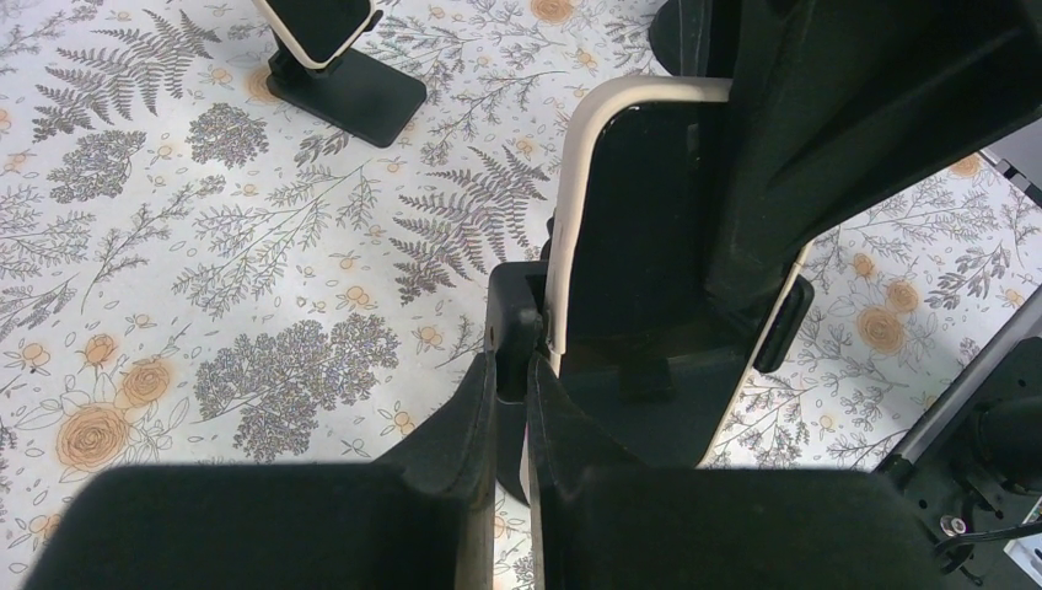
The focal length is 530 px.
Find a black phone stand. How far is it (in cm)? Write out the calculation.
Pixel: (359, 95)
Endpoints: (274, 55), (409, 118)
Size in the image = √((409 − 274)² + (118 − 55)²) = 149 px
True size ≈ 11.5 cm
Distance from the camera = focal length × true size / size in the image = 530 × 11.5 / 149 = 40.9 cm
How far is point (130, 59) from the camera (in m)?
0.421
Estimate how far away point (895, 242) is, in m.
0.451
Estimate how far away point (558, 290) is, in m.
0.135
